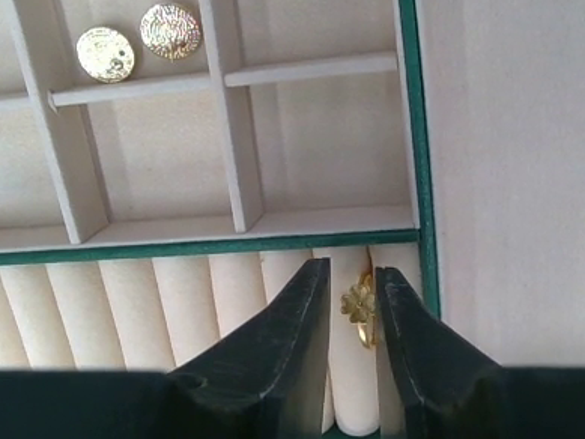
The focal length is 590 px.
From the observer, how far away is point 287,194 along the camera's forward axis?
172mm

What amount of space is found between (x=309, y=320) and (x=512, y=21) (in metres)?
0.094

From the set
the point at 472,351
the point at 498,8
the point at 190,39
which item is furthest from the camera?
the point at 190,39

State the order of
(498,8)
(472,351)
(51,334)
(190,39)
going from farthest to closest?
1. (51,334)
2. (190,39)
3. (498,8)
4. (472,351)

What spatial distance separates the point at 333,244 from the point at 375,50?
5.2 cm

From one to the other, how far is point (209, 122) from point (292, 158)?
0.026 m

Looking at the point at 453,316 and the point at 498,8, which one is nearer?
the point at 498,8

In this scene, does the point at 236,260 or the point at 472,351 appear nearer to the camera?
the point at 472,351

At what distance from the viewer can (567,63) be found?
0.145 meters

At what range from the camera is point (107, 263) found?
0.179 metres

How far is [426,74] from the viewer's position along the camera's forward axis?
0.140 meters

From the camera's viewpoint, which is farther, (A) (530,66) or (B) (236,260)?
(B) (236,260)

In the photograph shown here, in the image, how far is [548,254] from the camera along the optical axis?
0.163 metres

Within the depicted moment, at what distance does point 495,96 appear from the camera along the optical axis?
151mm

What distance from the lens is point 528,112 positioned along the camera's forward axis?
151 millimetres

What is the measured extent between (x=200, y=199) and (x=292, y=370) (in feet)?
0.331

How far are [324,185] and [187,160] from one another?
1.60 inches

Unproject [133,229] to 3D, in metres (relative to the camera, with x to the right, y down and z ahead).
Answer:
(-0.046, 0.003, 0.179)

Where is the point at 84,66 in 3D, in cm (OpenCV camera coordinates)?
(-5.8, -4.3, 17.1)

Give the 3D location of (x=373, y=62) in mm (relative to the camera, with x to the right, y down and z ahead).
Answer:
(21, -40, 147)

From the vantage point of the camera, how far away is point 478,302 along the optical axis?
0.564ft

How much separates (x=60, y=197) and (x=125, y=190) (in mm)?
19

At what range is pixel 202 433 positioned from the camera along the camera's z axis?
4.6 cm
